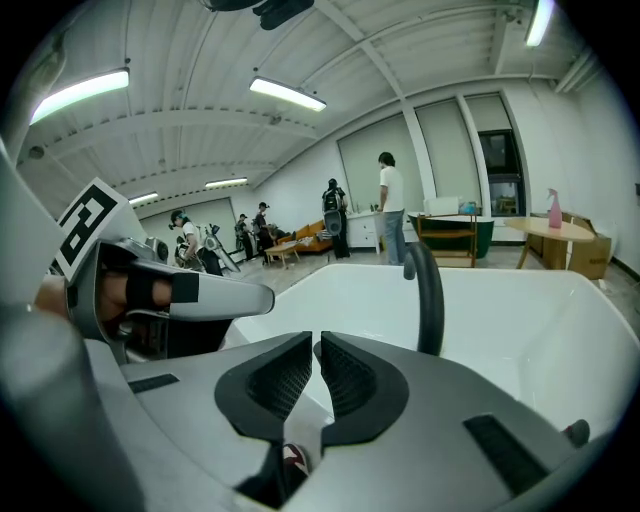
From where the picture was taken, pixel (206, 300) is about 0.3 feet away.
The distance of pixel (320, 200) from the spout located at (431, 296) is about 12.7 feet.
Pixel (199, 137) and pixel (417, 143) sit about 12.2 feet from each other.
Checking pixel (199, 137) against the spout located at (431, 296), the farther from the camera turns out to be pixel (199, 137).
